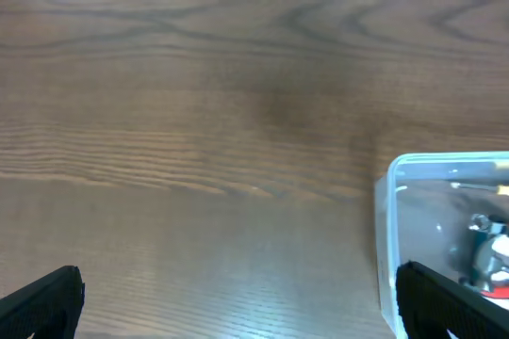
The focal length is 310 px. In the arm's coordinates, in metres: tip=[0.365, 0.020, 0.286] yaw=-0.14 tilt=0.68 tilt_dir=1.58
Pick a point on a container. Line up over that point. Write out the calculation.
Container: at (426, 210)
Where the gripper would land: (275, 249)
Error right in the picture ≈ 0.180 m
Error up in the picture ≈ 0.047 m
Picture right, in the arm's axes = (cos(yaw), sin(yaw)) = (cos(-0.14), sin(-0.14)) = (0.990, -0.140)
Picture up, in the arm's axes = (-sin(yaw), cos(yaw)) = (0.140, 0.990)
Move = error right * picture right + error up * picture up = 0.180 * (0.990, -0.140) + 0.047 * (0.140, 0.990) = (0.185, 0.021) m
Goal = tip + move = (0.365, 0.020) + (0.185, 0.021) = (0.550, 0.041) m
Length of the move = sqrt(0.185^2 + 0.021^2) = 0.186 m
Lined up before moving (within 0.02 m)? 0.186 >= 0.02, so no
